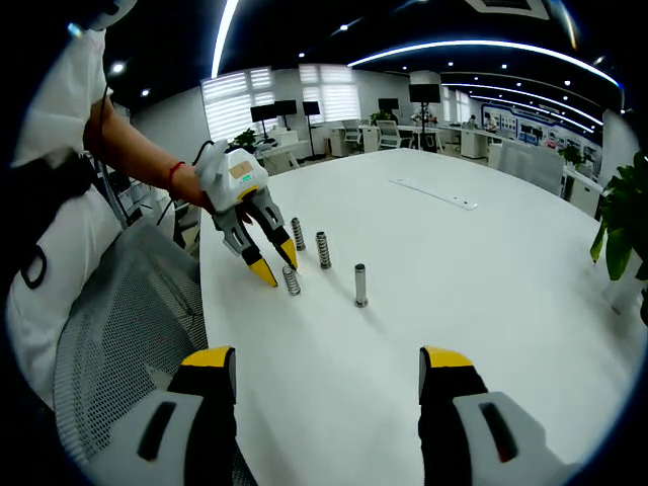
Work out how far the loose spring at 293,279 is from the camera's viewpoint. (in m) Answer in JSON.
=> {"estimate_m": 0.279}
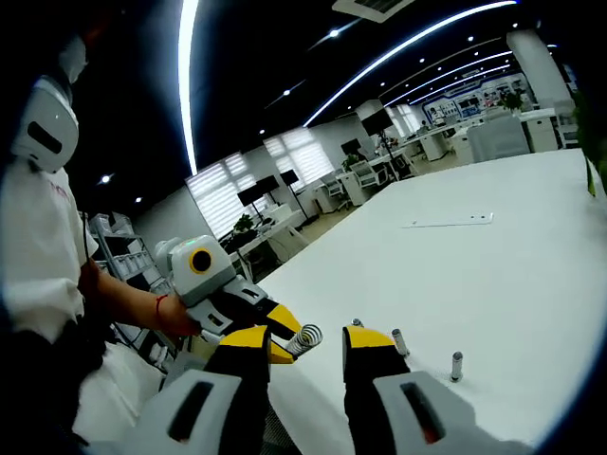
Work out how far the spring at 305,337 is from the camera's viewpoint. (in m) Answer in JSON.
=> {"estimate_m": 0.116}
